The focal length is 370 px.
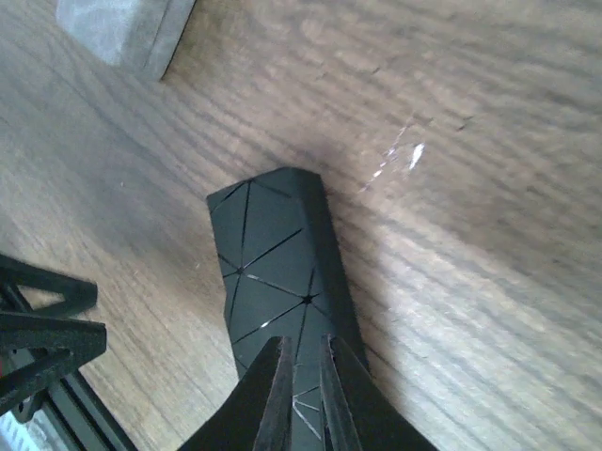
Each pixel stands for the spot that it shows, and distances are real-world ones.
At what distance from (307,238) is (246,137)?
0.078 m

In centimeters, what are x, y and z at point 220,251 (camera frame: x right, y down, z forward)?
(-3.4, 1.1, 15.8)

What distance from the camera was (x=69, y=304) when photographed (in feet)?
0.638

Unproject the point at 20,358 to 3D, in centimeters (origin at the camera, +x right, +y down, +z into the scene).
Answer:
(-22.7, 10.8, 29.6)

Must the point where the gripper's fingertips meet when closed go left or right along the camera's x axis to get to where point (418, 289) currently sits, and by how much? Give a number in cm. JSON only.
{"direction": "right", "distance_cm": 4.9}

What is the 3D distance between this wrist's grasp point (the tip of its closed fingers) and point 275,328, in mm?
54

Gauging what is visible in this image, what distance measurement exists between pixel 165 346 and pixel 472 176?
0.204 m

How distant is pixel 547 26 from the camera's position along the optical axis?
5.12 inches

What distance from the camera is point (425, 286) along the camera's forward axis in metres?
0.156

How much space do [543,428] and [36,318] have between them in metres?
0.207

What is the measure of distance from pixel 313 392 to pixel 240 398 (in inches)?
3.49

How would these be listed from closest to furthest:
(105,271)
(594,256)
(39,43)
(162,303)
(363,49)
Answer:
(594,256), (363,49), (162,303), (105,271), (39,43)

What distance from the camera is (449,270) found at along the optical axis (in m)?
0.151

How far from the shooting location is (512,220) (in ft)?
0.456

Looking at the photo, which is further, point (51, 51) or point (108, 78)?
point (51, 51)

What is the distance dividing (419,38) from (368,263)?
9.8 cm

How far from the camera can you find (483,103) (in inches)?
5.57

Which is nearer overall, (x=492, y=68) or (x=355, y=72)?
(x=492, y=68)

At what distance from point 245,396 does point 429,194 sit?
118 mm

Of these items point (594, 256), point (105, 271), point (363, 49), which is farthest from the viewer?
point (105, 271)

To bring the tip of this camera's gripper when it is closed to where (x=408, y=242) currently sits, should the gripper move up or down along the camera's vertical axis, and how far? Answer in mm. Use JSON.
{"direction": "up", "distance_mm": 27}

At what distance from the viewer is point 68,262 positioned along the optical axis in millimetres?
281

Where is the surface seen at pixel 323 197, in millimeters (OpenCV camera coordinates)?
(11, -13, 168)

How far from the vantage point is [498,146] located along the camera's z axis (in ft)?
0.459

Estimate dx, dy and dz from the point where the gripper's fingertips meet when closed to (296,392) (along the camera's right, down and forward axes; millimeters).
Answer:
(-3, 32, 50)

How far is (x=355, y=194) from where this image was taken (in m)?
0.168
